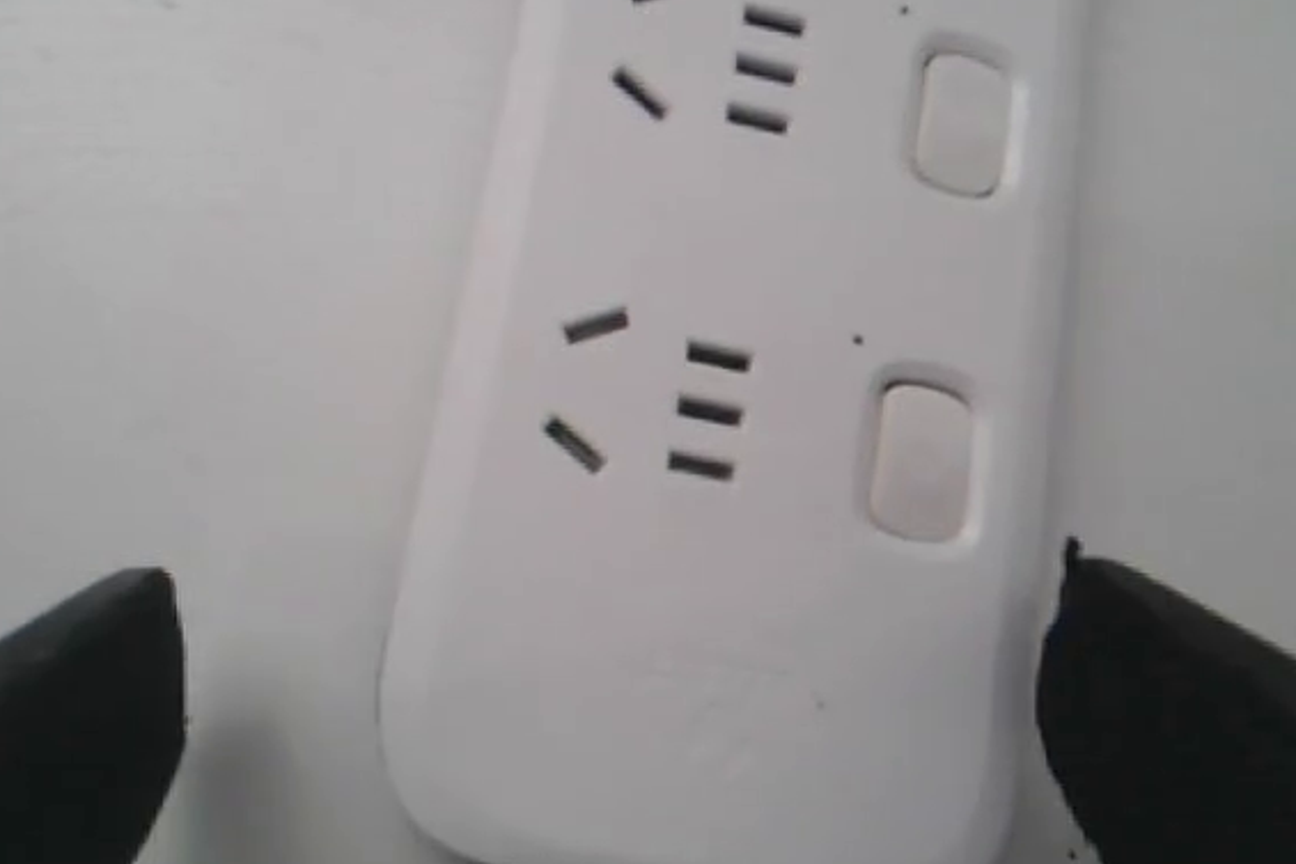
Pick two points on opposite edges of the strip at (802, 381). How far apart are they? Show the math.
True size ≈ 7.2 cm
Endpoints: (456, 323), (1051, 424)
Size in pixels = sqrt((1051 - 456)^2 + (424 - 323)^2) = 604 px
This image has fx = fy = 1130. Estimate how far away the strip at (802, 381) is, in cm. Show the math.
Depth = focal length * true size / size in pixels = 1130 * 7.2 / 604 = 13.5 cm
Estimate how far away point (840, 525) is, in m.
0.128
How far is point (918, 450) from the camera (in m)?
0.132
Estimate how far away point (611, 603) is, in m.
0.121
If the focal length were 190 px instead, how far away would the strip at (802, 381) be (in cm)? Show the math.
Depth = focal length * true size / size in pixels = 190 * 7.2 / 604 = 2.3 cm
